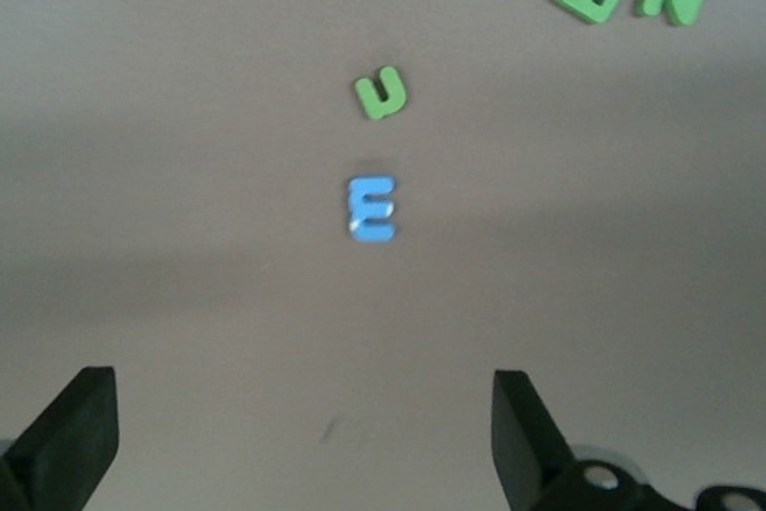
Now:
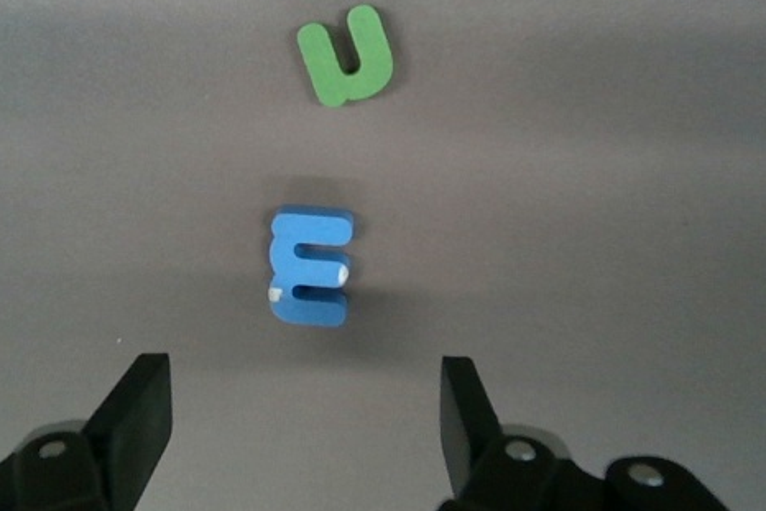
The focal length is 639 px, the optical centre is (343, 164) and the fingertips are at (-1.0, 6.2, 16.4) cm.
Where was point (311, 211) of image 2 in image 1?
[369, 176]
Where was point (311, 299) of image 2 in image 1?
[373, 226]
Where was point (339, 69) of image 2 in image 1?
[378, 100]
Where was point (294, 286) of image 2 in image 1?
[363, 219]
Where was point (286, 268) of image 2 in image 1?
[359, 209]
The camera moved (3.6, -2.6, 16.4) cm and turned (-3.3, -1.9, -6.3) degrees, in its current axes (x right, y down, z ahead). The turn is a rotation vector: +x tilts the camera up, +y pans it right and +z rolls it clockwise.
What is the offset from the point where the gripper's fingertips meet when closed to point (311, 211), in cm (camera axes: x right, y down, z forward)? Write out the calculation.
In image 1: (369, 176)
Lens distortion: small
Corrected for the turn = (369, 176) rotated by (3.3, 1.9, 6.3) degrees = (391, 143)
Disparity in x = 391 - 311 = 80 px
Pixels from centre = 391 - 343 = 48 px
Depth = (focal length · move right - pixels from centre · move ahead) / disparity = (639 · 3.6 - 48 · 16.4) / 80 = (2300.4 - 787.2) / 80 = 1513.2 / 80 = 18.9 cm
Right of the camera = (x - centre x) · depth / focal length = (311 - 343) · 18.9 / 639 = -0.9 cm
Down from the camera = (y - centre y) · depth / focal length = (211 - 164) · 18.9 / 639 = 1.4 cm
From the fingertips = (right, down, depth) - fingertips = (-0.9, 1.4, 18.9) - (-1.0, 6.2, 16.4) = (0.1, -4.8, 2.5) cm
Between the fingers? no
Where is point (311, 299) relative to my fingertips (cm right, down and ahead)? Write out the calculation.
In image 1: (373, 226)
Lens distortion: small
Corrected for the turn = (373, 226) rotated by (3.3, 1.9, 6.3) degrees = (389, 193)
Disparity in y = 193 - 299 = -106 px
Pixels from centre = 193 - 164 = 29 px
Depth = (focal length · move down - pixels from centre · move ahead) / disparity = (639 · (-2.6) - 29 · 16.4) / (-106) = (-1661.4 - 475.6) / (-106) = -2137 / (-106) = 20.2 cm
Right of the camera = (x - centre x) · depth / focal length = (311 - 343) · 20.2 / 639 = -1.0 cm
Down from the camera = (y - centre y) · depth / focal length = (299 - 164) · 20.2 / 639 = 4.3 cm
From the fingertips = (right, down, depth) - fingertips = (-1.0, 4.3, 20.2) - (-1.0, 6.2, 16.4) = (0.0, -1.9, 3.8) cm
Between the fingers? no
